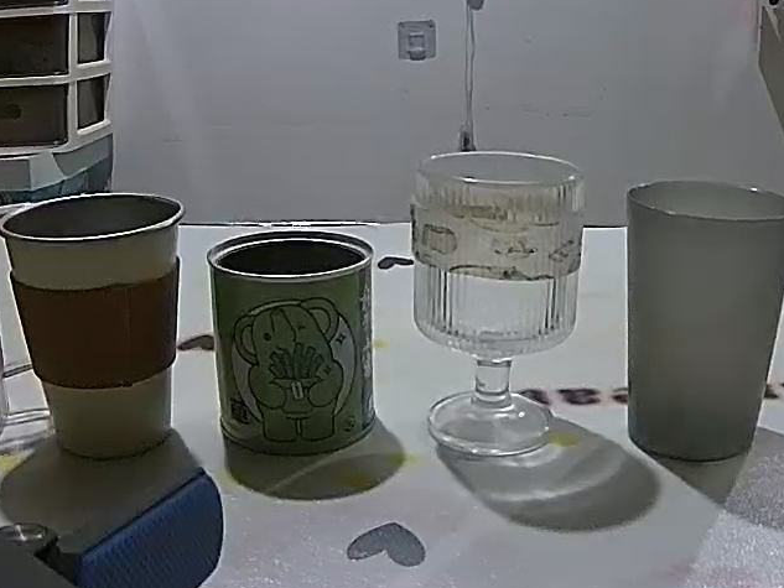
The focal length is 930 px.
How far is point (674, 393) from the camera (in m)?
0.386
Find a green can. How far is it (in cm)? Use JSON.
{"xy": [291, 294], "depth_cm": 36.4}
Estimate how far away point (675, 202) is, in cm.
40.3
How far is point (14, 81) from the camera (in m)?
1.035
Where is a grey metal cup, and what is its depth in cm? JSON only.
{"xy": [704, 248], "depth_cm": 36.3}
